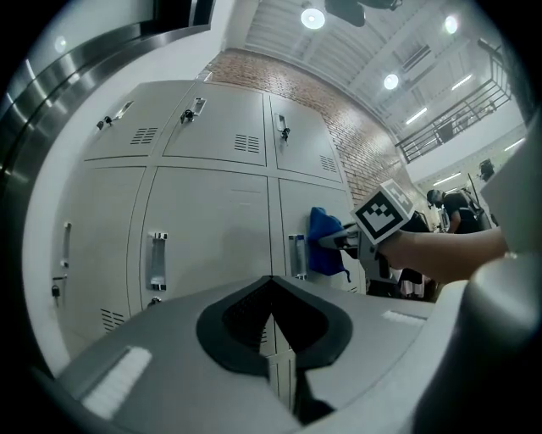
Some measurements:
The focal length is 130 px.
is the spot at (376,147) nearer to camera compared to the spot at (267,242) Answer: no
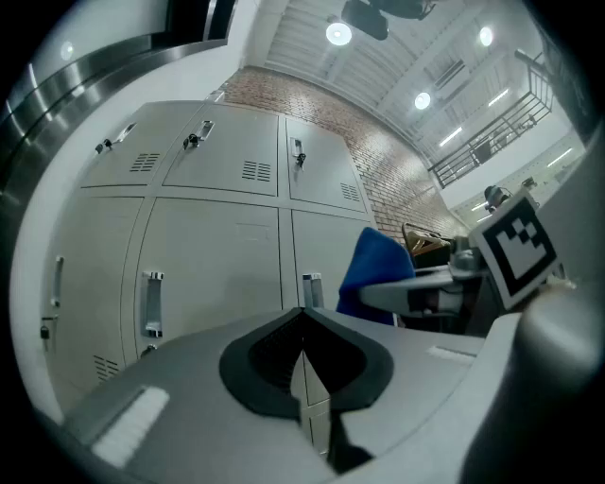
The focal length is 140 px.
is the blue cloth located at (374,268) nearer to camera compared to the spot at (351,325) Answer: no
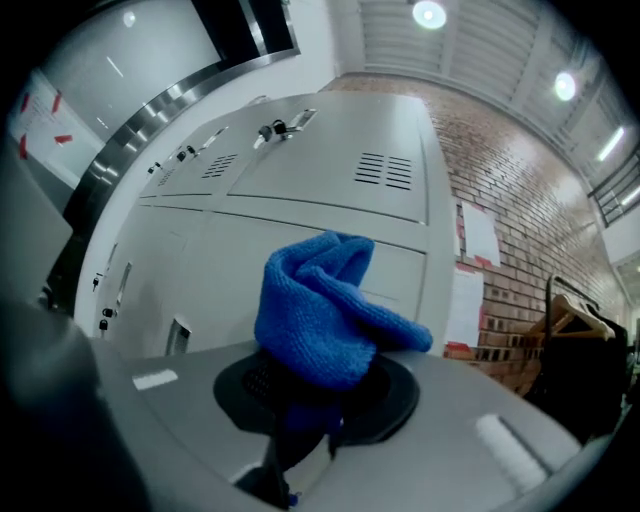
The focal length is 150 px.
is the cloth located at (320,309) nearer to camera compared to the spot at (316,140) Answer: yes
